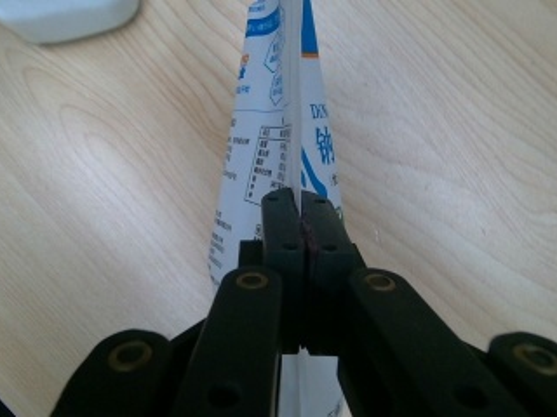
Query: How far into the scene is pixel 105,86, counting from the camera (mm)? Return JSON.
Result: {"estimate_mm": 204}
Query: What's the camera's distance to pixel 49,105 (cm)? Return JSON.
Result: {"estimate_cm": 20.4}
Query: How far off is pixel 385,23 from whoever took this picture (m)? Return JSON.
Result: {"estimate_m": 0.206}
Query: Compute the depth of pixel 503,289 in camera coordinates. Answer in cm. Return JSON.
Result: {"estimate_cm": 20.7}
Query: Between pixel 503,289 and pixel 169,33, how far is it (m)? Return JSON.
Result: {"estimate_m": 0.228}
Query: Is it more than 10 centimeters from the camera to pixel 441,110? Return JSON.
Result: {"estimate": true}
